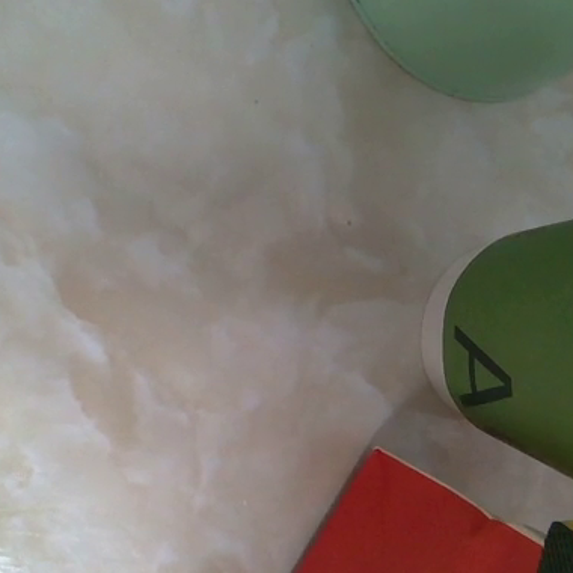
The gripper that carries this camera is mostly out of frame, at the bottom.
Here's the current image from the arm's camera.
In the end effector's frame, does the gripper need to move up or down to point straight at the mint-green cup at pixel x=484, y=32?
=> Up.
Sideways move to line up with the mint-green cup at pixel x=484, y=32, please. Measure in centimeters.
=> Right by 6.1 centimeters.
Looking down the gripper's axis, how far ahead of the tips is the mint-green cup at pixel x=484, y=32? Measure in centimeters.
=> 10.3 centimeters.
